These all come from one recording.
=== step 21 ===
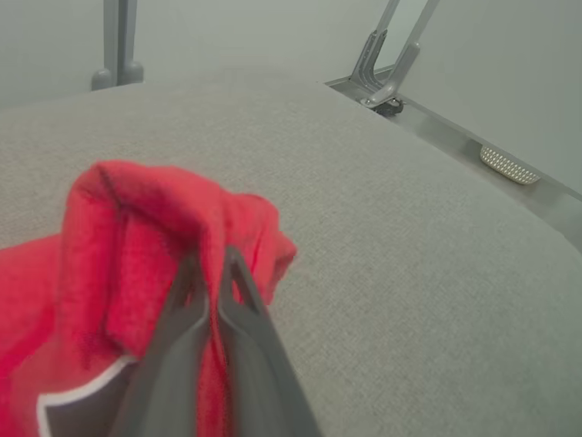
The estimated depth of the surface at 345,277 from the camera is 29.2 cm.
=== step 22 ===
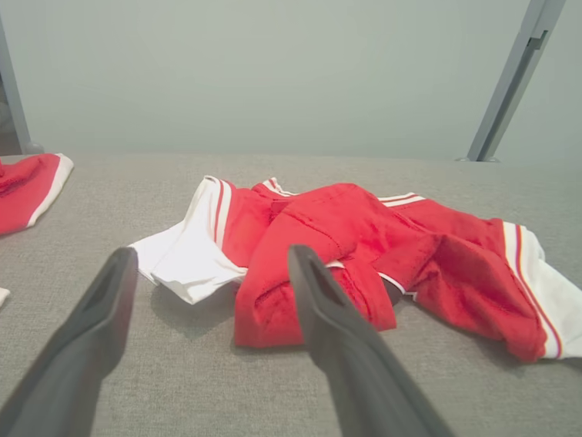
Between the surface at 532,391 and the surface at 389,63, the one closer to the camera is the surface at 532,391.
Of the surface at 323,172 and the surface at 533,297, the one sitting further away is the surface at 323,172.
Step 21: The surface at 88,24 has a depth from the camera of 58.9 cm.
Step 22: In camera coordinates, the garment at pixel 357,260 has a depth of 27.2 cm.
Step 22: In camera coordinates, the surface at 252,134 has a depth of 81.5 cm.
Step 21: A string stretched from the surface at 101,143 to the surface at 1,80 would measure 38.8 cm.
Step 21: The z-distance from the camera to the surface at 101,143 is 30.4 cm.
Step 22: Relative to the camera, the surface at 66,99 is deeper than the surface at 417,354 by 44.0 cm.
